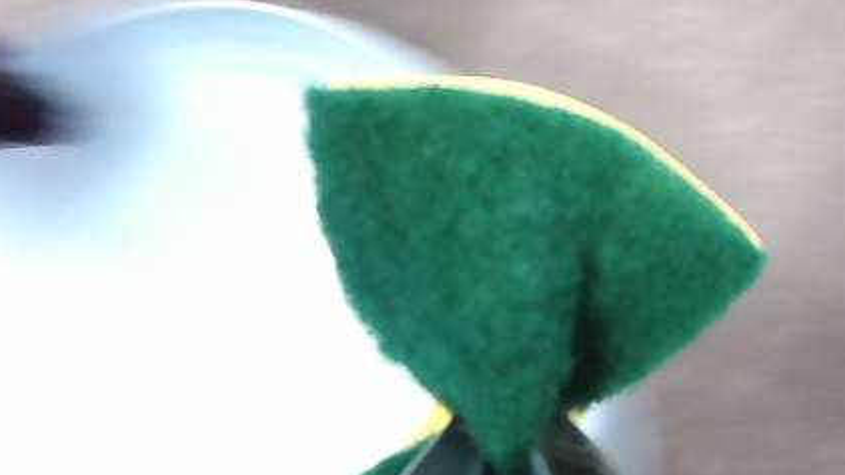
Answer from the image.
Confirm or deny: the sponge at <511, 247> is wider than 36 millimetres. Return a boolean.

True

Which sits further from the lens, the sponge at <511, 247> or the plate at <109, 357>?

It's the plate.

